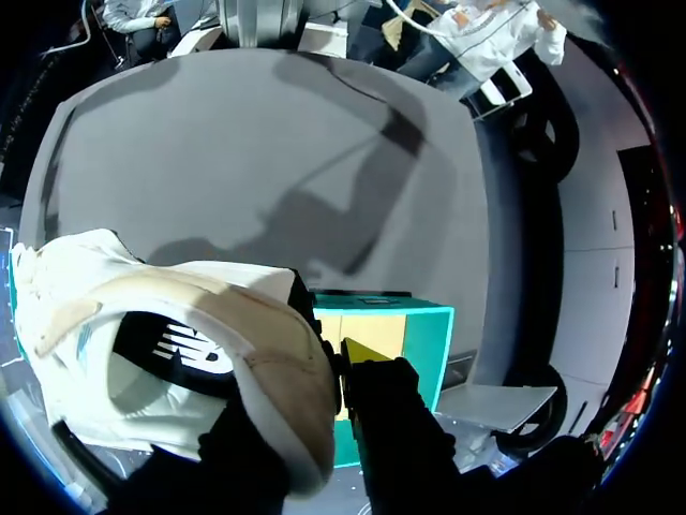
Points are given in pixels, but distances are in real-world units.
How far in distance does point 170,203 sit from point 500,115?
2.418 meters

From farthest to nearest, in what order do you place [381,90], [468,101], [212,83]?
[468,101], [381,90], [212,83]

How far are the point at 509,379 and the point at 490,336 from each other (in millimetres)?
835

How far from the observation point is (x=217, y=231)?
0.372 metres

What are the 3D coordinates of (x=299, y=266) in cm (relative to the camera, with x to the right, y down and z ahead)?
(-6.5, 1.8, 40.7)

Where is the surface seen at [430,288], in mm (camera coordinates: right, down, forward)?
(211, 70, 473)

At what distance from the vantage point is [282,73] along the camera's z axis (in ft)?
1.331

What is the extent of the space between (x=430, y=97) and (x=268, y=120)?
479 mm

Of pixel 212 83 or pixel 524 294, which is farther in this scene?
pixel 524 294

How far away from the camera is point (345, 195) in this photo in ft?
1.422

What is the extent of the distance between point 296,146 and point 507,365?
2.489 m

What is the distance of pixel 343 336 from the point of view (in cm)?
41.8

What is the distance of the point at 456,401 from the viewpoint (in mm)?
385

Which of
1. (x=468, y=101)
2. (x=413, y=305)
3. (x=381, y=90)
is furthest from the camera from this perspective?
(x=468, y=101)

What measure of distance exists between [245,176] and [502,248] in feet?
6.407

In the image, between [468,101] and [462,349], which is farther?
[468,101]

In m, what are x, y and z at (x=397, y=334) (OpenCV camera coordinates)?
(0.129, 0.163, 0.446)

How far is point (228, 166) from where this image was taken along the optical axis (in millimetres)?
379

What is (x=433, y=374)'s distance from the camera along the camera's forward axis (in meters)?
0.339

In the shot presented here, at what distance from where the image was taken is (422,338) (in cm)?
39.0

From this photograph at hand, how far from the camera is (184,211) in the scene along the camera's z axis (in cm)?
35.6

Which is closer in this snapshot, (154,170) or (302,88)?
(154,170)

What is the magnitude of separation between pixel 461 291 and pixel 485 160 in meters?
1.721
